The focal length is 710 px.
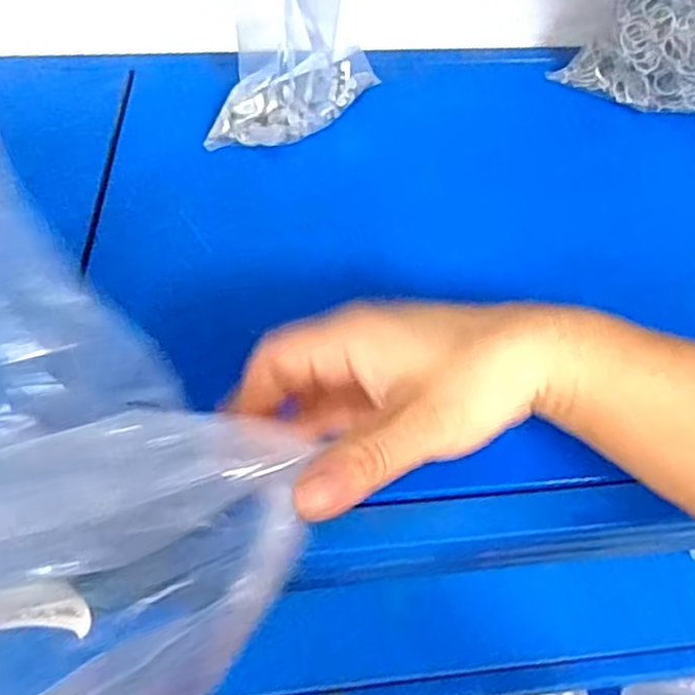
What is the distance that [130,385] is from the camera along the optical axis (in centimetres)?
29.4

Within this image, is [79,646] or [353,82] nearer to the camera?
[79,646]

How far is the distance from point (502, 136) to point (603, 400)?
302 mm

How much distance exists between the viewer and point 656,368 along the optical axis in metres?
0.26

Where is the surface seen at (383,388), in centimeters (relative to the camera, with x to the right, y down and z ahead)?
(1.4, 1.4, 26.7)

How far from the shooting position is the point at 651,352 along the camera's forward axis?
26.5 cm

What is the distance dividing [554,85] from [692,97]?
10.6cm

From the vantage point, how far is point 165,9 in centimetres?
52.4

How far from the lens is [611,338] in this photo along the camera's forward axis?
0.871 ft

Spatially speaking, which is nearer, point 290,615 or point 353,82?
point 353,82

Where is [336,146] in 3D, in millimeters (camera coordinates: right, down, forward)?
(-8, -144, 496)

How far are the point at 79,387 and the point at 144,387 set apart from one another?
0.077 ft

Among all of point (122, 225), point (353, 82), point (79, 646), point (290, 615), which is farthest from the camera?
point (290, 615)

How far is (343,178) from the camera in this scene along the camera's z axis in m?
0.48

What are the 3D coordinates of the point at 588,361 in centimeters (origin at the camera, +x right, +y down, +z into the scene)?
(9.1, 0.5, 26.4)

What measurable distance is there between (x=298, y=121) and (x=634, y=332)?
1.014 ft

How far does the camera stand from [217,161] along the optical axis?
49.0 cm

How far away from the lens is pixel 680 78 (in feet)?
1.56

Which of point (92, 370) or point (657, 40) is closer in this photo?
point (92, 370)

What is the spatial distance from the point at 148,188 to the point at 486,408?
0.31 m

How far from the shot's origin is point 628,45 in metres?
0.48

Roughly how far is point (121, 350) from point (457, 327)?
139mm

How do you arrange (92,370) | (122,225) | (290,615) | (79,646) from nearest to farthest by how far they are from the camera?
(79,646) < (92,370) < (122,225) < (290,615)
